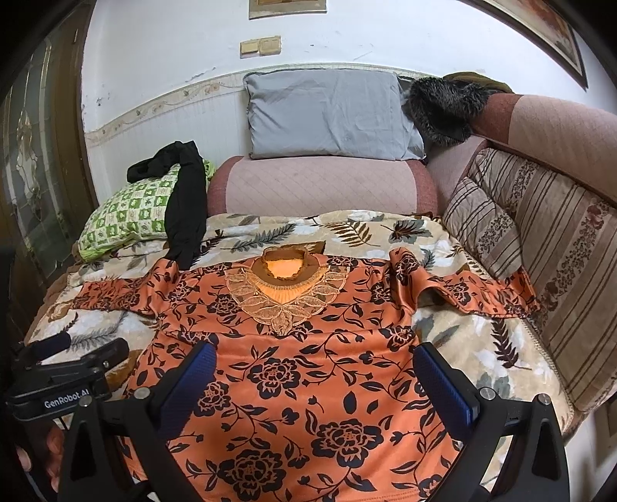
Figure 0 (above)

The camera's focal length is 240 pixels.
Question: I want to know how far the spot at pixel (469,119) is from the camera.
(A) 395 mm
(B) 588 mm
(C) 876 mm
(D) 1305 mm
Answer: (B)

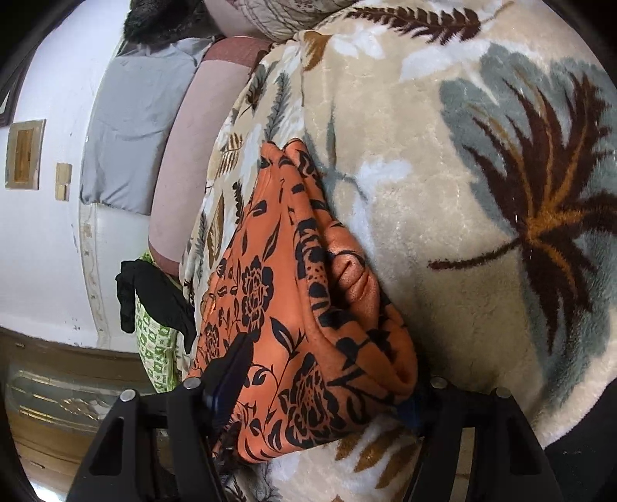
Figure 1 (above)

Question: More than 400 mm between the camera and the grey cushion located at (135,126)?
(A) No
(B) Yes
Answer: (B)

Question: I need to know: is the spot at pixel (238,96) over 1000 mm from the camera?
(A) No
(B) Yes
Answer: (A)

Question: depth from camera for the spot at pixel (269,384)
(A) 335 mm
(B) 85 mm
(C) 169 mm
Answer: (C)

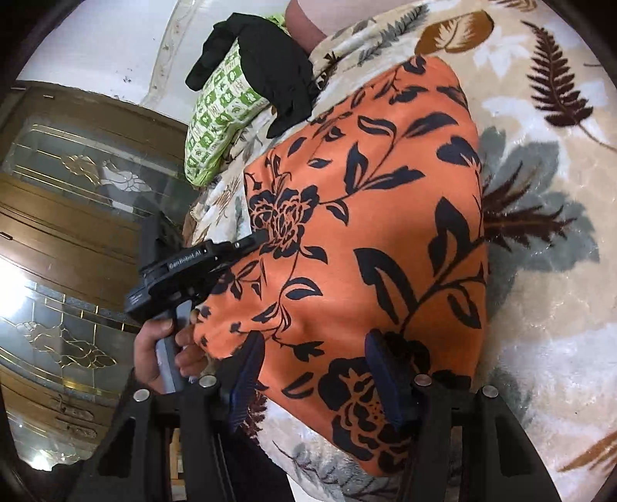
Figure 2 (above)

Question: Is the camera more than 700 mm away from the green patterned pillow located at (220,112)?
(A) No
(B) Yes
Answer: (A)

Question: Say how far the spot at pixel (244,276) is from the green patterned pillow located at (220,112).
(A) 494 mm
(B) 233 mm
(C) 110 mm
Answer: (A)

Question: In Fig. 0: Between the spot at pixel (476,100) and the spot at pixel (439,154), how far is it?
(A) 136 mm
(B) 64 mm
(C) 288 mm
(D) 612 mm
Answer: (C)

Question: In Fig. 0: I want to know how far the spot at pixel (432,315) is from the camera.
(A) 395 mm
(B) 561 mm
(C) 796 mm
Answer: (A)

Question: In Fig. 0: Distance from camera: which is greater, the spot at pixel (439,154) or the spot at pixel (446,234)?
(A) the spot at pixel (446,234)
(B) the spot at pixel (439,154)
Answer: (B)

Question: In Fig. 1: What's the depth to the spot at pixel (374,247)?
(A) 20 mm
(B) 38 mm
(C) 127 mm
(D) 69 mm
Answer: (C)

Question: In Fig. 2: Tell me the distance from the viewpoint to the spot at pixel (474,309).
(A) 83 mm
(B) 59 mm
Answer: (A)

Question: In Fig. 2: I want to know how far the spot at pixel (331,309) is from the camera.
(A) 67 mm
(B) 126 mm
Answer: (B)

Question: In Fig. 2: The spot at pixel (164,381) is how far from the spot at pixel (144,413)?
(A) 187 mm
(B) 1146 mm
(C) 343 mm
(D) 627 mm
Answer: (A)

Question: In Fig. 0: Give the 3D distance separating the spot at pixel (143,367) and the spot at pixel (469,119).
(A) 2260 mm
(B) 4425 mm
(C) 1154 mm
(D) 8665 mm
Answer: (C)

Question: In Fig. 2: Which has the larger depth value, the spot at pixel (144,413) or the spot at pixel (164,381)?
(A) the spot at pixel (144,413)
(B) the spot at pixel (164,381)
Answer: (B)

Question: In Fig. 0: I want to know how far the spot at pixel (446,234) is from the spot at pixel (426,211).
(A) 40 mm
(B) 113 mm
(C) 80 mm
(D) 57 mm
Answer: (B)

